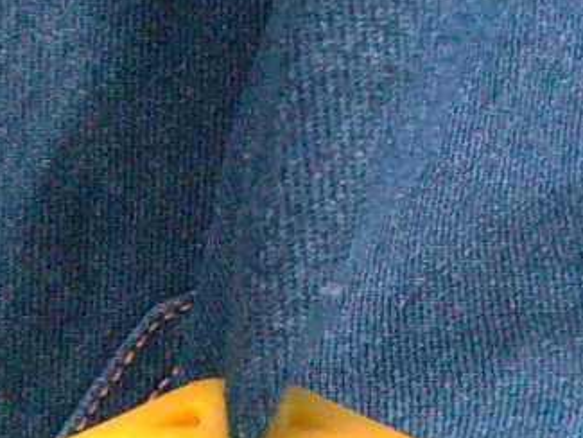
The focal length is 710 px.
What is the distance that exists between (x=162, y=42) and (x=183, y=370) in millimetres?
49

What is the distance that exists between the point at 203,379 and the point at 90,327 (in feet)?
0.07

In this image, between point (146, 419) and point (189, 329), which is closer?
point (146, 419)

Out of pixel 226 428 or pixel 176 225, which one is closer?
pixel 226 428

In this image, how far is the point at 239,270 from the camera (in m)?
0.08

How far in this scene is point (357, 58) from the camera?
2.89 inches

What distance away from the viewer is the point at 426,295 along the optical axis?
0.11 m

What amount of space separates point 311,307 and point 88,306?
4.8 centimetres

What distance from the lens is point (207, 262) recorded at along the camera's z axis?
0.340 ft

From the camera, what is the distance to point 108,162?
0.345 ft

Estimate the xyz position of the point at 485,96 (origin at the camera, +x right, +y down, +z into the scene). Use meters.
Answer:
(0.029, -0.019, 0.108)

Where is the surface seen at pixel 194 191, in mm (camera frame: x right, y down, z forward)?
(-15, -4, 108)

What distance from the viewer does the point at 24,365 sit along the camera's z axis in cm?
10.8

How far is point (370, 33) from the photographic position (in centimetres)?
7.3

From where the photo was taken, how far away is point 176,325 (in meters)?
0.11

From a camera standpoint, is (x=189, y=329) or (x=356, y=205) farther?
(x=189, y=329)

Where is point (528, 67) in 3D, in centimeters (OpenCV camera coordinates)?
(3.6, -2.3, 11.0)

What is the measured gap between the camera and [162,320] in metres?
0.11

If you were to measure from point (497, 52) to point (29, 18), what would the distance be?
0.07 metres
